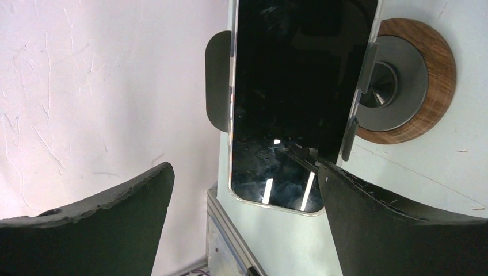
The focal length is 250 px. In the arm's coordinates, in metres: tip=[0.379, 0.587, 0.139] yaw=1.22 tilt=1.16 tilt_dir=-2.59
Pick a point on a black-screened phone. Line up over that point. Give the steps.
Black-screened phone: pixel (299, 86)
Where the gripper would land: (284, 159)
Gap right in the picture ≈ 0.010 m
Gap up in the picture ≈ 0.047 m
Picture right, in the arm's axes = (cos(yaw), sin(yaw)) = (cos(1.22), sin(1.22)) = (0.344, 0.939)
Picture up, in the arm's axes = (-sin(yaw), cos(yaw)) = (-0.939, 0.344)
Move = gap right * picture right + gap up * picture up = 0.010 * (0.344, 0.939) + 0.047 * (-0.939, 0.344) = (-0.041, 0.026) m
Target = tip + move = (0.379, 0.587) + (-0.041, 0.026) = (0.338, 0.613) m
Length of the move = sqrt((-0.041)^2 + 0.026^2) = 0.049 m
Lined up before the move (within 0.02 m)? 0.049 >= 0.02, so no
